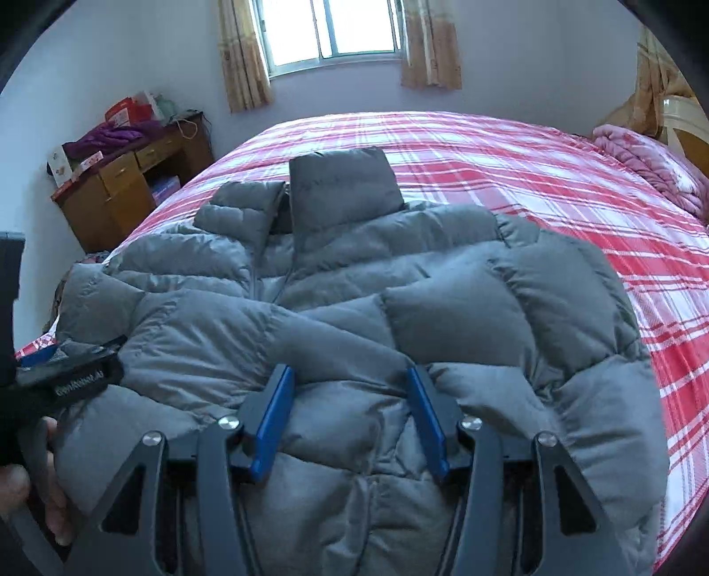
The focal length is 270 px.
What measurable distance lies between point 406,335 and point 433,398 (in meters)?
0.036

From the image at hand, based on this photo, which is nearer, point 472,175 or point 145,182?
point 472,175

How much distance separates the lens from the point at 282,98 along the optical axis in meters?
1.404

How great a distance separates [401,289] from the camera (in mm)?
132

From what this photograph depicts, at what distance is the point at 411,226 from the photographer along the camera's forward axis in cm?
18.2

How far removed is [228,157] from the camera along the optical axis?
23.53 inches

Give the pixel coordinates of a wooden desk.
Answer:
(120,190)

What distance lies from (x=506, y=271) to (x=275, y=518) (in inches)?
5.89

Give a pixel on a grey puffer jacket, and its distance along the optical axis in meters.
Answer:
[354, 274], 0.159 meters

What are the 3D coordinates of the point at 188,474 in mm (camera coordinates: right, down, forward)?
(-48, 51, 61)

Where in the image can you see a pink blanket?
(651, 164)

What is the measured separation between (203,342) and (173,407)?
0.120ft

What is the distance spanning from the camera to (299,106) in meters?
1.451

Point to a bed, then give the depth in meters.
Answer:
(554,177), 0.312 meters

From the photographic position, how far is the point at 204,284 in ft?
0.557

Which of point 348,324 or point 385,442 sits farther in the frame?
point 348,324

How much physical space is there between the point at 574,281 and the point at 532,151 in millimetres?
531

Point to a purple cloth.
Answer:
(111,133)

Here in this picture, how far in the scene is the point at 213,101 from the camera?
54.08 inches

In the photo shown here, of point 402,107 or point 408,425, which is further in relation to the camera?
point 402,107

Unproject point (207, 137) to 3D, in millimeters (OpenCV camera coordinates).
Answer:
(-1044, -1259, 1563)

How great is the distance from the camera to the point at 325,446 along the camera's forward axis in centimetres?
8.7
